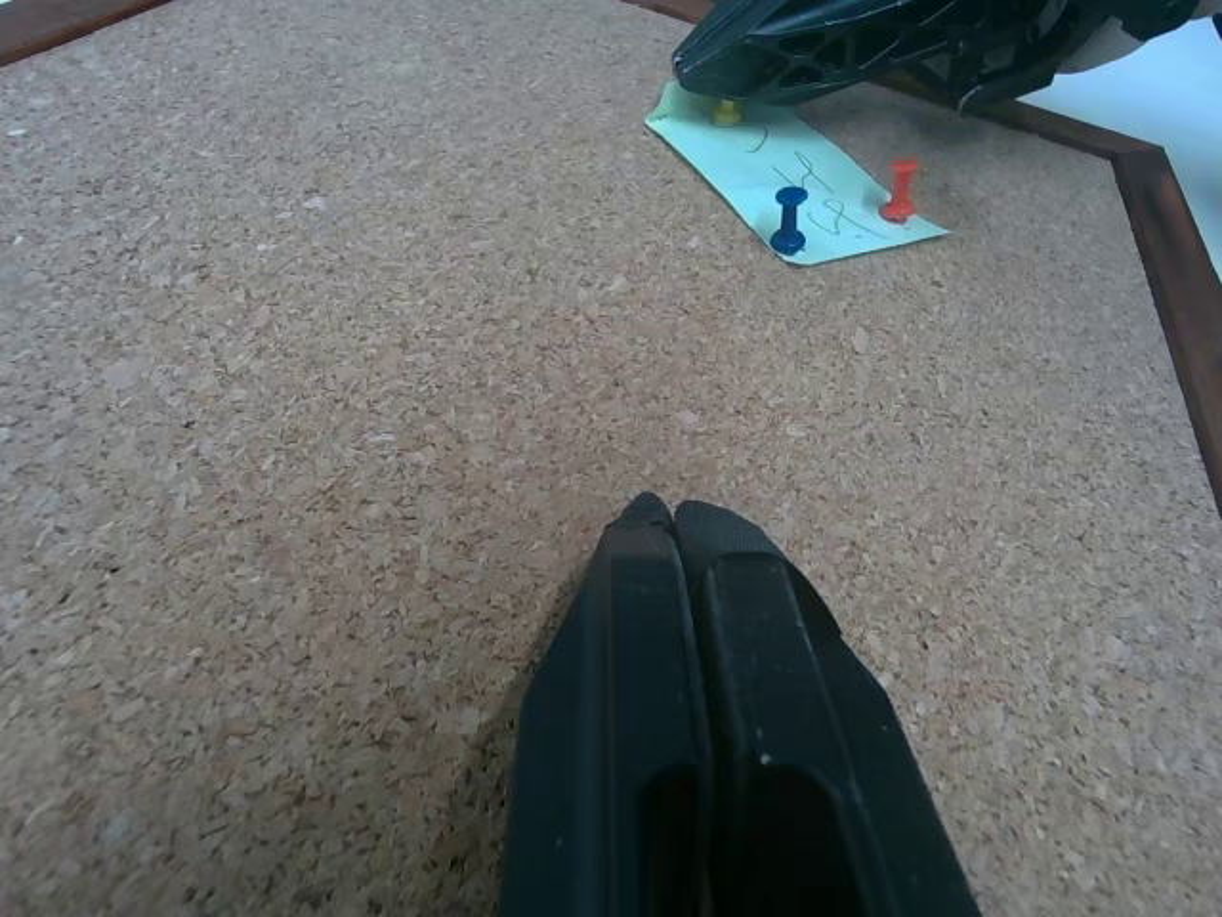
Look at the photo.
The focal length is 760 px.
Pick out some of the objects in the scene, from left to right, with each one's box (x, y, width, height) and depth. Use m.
- light green paper note: [645, 82, 300, 184]; 0.194 m
- yellow push pin: [712, 99, 31, 27]; 0.199 m
- blue push pin: [769, 185, 39, 71]; 0.163 m
- red push pin: [878, 159, 42, 65]; 0.181 m

